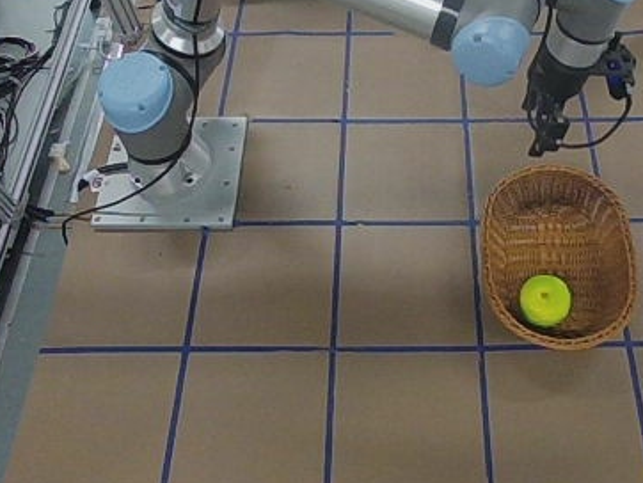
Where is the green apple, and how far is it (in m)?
(546, 300), 1.010 m
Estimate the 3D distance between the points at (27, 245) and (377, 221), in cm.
143.9
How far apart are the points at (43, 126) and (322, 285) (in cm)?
155.1
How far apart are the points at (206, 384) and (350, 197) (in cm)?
41.5
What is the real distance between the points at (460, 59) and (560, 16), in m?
0.185
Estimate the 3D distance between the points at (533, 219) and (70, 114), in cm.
192.5
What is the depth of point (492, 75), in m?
0.714
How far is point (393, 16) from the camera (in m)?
0.714
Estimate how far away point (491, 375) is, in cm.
103.9
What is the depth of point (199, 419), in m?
1.007
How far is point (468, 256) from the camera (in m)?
1.146
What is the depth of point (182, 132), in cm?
110.6
